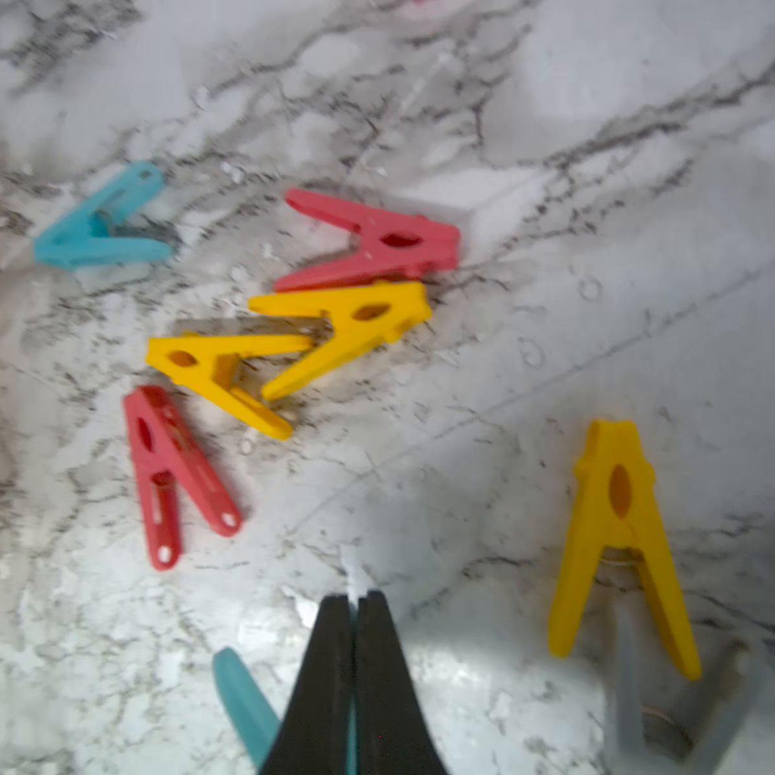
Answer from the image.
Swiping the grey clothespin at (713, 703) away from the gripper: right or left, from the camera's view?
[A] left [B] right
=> [B] right
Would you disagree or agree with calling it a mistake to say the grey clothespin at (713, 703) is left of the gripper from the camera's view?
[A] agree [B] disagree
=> [A] agree
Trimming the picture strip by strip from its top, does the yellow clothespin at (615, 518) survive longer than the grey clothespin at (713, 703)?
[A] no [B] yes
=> [A] no
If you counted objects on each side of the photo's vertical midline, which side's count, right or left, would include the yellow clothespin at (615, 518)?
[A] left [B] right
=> [B] right
